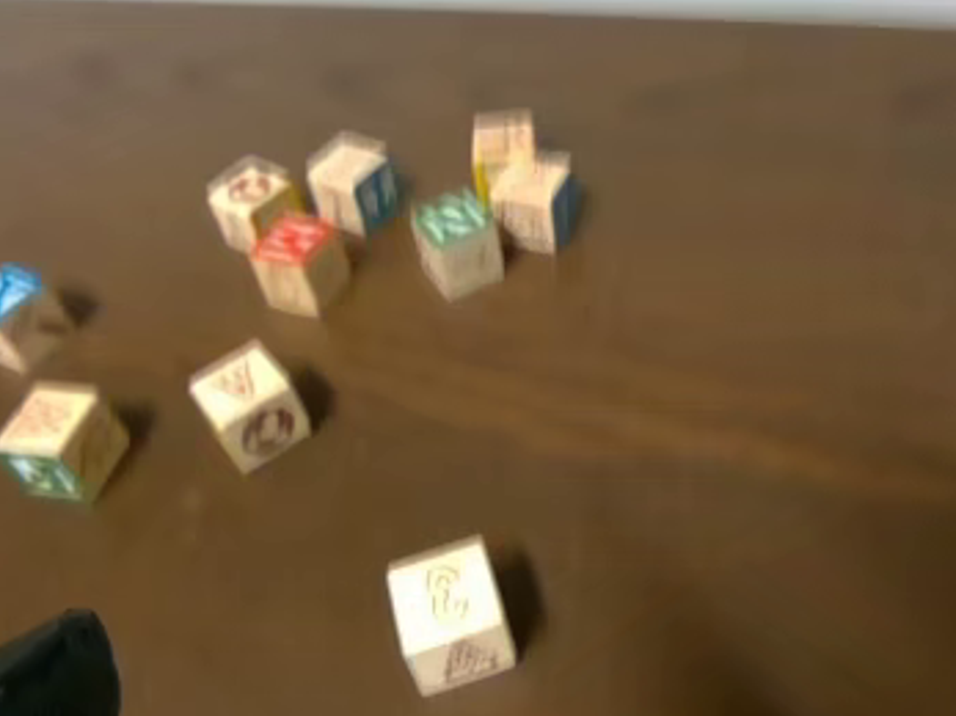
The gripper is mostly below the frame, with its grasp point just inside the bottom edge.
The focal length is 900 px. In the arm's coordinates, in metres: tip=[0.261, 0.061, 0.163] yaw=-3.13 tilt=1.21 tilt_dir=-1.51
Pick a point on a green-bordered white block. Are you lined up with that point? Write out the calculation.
Green-bordered white block: at (61, 441)
Spot straight below the gripper: below the image
Gap right in the image ≈ -0.195 m
Gap up in the image ≈ 0.162 m
Image right, in the arm's axes = (cos(yaw), sin(yaw)) = (cos(-3.13), sin(-3.13)) = (-1.000, -0.012)
Image up, in the arm's axes = (-sin(yaw), cos(yaw)) = (0.012, -1.000)
Move = gap right * image right + gap up * image up = -0.195 * (-1.000, -0.012) + 0.162 * (0.012, -1.000) = (0.197, -0.160) m
Target = tip + move = (0.261, 0.061) + (0.197, -0.160) = (0.458, -0.099) m
Length of the move = sqrt(0.197^2 + (-0.160)^2) = 0.254 m
Lined up (within 0.02 m)? 0.254 >= 0.02, so no
